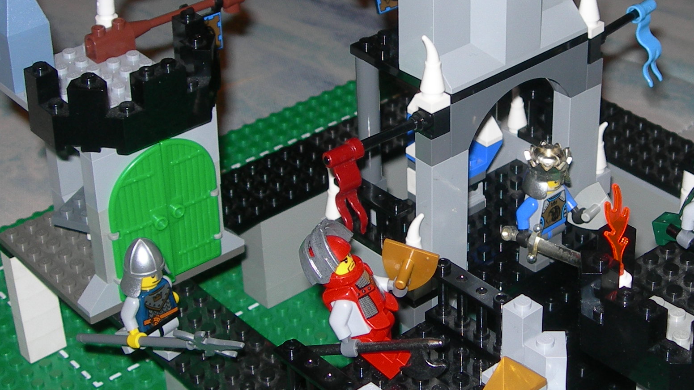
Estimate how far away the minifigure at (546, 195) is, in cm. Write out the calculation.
Edges: (556, 144), (542, 236)
Actual size ~ 3.2 cm
Size in pixels = sqrt((556 - 542)**2 + (236 - 144)**2) = 93 px
Focal length ~ 1510 px
Depth = focal length * actual size / size in pixels = 1510 * 3.2 / 93 = 52.0 cm
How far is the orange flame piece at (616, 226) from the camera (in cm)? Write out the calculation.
Edges: (619, 187), (619, 273)
Actual size ~ 2.5 cm
Size in pixels = 273 - 187 = 86 px
Depth = focal length * actual size / size in pixels = 1510 * 2.5 / 86 = 43.9 cm
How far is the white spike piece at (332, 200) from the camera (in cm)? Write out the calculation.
Edges: (333, 173), (332, 220)
Actual size ~ 1.7 cm
Size in pixels = sqrt((333 - 332)**2 + (220 - 173)**2) = 47 px
Depth = focal length * actual size / size in pixels = 1510 * 1.7 / 47 = 54.6 cm
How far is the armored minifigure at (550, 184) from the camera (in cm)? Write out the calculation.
Edges: (556, 143), (543, 236)
Actual size ~ 3.2 cm
Size in pixels = sqrt((556 - 543)**2 + (236 - 143)**2) = 94 px
Depth = focal length * actual size / size in pixels = 1510 * 3.2 / 94 = 51.4 cm
